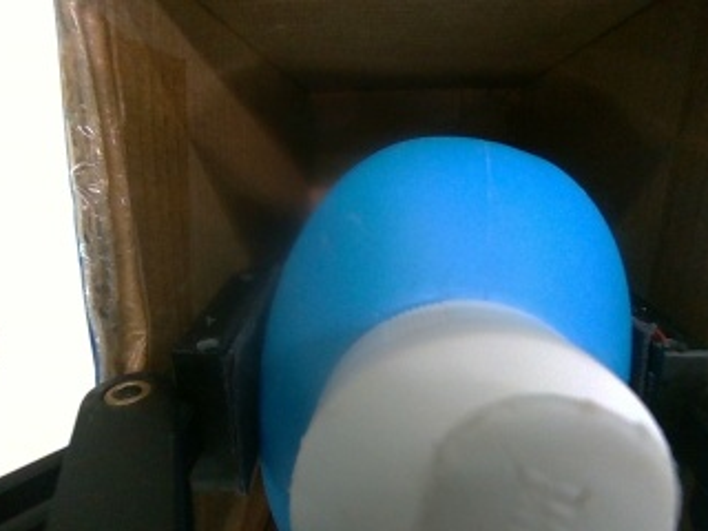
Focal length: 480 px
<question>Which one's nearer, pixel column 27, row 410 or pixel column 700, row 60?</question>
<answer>Pixel column 700, row 60.</answer>
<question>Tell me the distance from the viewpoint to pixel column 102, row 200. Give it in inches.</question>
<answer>2.2 inches.</answer>
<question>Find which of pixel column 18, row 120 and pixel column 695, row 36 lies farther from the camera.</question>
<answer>Pixel column 18, row 120.</answer>
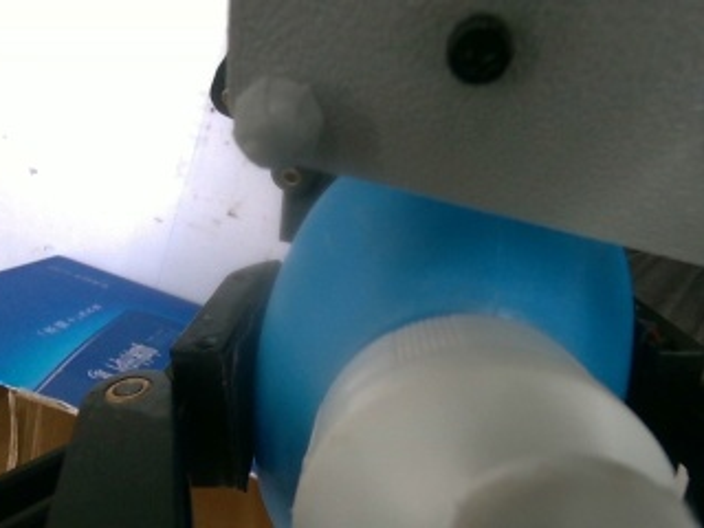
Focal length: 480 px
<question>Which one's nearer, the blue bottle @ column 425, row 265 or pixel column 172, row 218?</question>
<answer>The blue bottle @ column 425, row 265.</answer>
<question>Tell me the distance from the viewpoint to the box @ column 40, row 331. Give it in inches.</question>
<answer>10.9 inches.</answer>
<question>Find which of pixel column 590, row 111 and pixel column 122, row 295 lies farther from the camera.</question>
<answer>Pixel column 122, row 295.</answer>
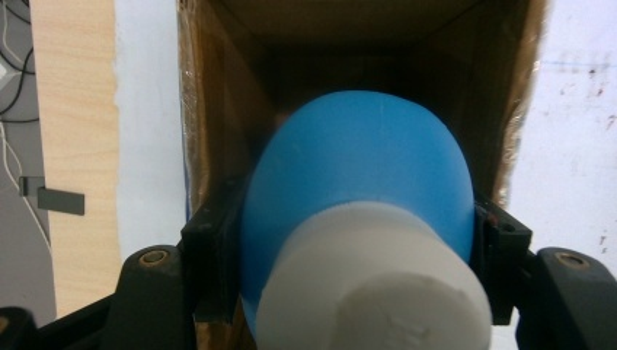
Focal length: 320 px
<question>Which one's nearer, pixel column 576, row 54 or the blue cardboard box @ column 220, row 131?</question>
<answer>The blue cardboard box @ column 220, row 131.</answer>
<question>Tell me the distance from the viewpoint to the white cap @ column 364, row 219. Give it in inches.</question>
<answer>2.3 inches.</answer>
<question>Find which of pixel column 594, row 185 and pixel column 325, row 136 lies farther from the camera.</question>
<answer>Pixel column 594, row 185.</answer>
